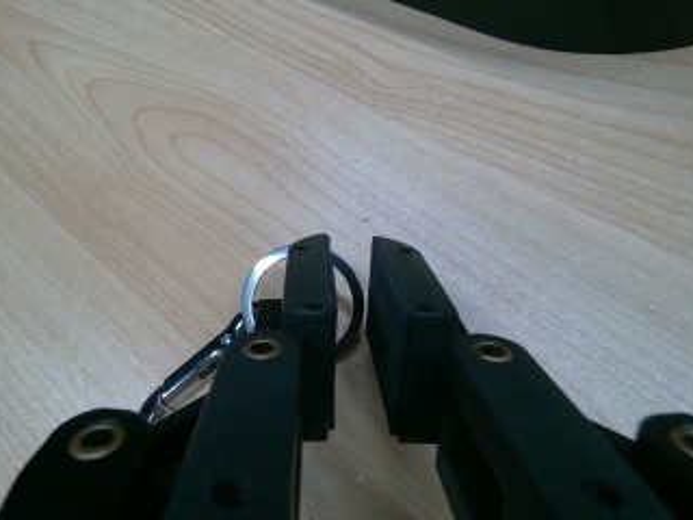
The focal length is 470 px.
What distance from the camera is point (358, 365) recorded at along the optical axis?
0.329 feet

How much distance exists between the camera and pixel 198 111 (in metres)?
0.16

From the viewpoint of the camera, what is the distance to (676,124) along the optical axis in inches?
5.43

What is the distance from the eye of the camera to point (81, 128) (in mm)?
162

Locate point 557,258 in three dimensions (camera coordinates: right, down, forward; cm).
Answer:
(5.3, 0.0, 12.3)

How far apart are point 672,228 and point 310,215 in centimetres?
9.3

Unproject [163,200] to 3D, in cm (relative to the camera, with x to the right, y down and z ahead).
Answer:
(-5.7, -1.9, 14.3)

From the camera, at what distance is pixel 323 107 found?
155 mm

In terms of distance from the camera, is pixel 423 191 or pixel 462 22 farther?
pixel 462 22

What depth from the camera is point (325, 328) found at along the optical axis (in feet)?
0.25

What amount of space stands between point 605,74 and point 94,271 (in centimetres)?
16.5

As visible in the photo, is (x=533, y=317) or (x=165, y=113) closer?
(x=533, y=317)

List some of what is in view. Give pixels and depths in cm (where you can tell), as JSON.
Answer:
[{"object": "split ring", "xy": [271, 284]}, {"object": "clasp", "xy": [191, 380], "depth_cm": 10.3}]

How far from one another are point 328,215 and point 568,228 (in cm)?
6.3

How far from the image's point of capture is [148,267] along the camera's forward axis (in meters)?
0.13

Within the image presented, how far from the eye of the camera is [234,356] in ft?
0.22

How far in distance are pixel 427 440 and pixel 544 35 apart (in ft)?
0.44

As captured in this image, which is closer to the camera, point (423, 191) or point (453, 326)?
point (453, 326)
